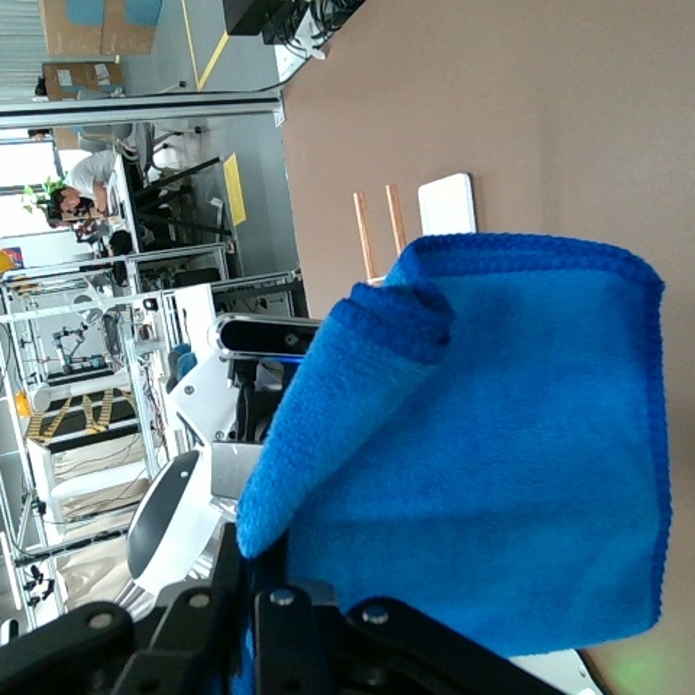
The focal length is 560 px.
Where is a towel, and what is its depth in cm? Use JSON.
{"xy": [506, 451], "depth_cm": 14.5}
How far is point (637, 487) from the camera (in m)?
0.15
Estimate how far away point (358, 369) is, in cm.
13.6
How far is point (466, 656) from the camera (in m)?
0.10
